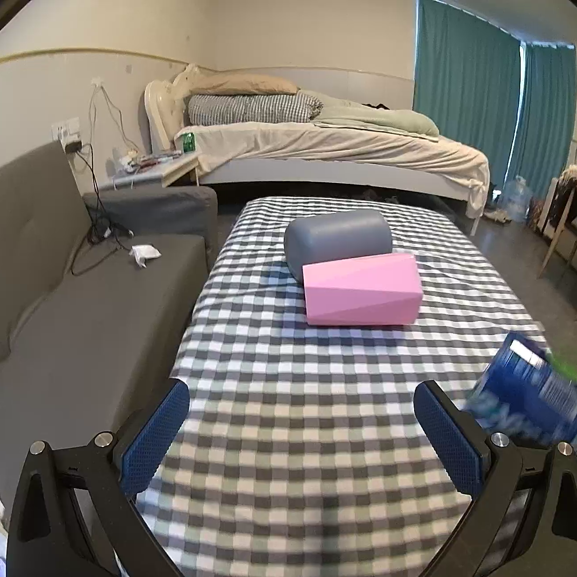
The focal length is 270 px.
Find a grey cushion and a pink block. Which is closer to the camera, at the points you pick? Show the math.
Grey cushion: at (97, 345), depth ≈ 45.9 cm
Pink block: at (378, 289), depth ≈ 21.1 cm
Depths: 21.1 < 45.9
Answer: pink block
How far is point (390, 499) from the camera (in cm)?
13.1
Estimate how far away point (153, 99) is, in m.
1.061
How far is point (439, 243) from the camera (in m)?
0.387
